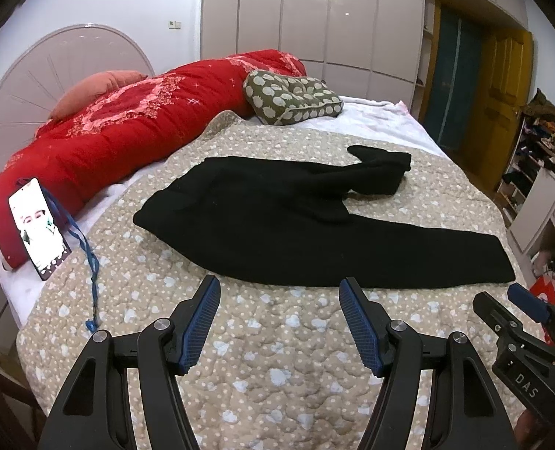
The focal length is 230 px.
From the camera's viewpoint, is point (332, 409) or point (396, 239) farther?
point (396, 239)

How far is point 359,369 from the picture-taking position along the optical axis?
0.166 m

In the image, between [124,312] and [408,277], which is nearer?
[124,312]

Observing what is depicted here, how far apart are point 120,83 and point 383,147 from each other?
42.30 inches

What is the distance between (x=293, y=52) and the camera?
1632 millimetres

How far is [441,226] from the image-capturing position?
12.72 inches

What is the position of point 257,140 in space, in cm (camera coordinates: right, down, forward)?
(-4.9, -21.3, 54.1)

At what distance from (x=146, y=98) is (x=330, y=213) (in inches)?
21.49

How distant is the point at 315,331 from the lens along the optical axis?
0.197m

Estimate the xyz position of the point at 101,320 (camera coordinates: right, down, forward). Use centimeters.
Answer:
(-19.3, 10.4, 17.6)

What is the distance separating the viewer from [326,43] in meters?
1.504

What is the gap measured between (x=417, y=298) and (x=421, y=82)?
109.14 inches

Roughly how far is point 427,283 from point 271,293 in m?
0.194

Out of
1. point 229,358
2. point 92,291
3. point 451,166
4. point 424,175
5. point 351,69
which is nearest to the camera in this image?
point 229,358

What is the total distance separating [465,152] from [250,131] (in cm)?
322.1

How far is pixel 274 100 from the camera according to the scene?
60.7 centimetres

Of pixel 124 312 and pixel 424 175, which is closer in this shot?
pixel 124 312

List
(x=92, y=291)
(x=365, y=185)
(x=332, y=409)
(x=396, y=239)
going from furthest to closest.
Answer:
1. (x=365, y=185)
2. (x=396, y=239)
3. (x=92, y=291)
4. (x=332, y=409)

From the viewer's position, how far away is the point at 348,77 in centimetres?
167.1

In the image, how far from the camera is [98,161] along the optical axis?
0.315 meters

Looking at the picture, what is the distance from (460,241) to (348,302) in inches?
12.42

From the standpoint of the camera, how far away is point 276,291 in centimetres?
23.1

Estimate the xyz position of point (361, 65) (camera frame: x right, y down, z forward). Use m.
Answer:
(0.745, -1.428, 1.555)
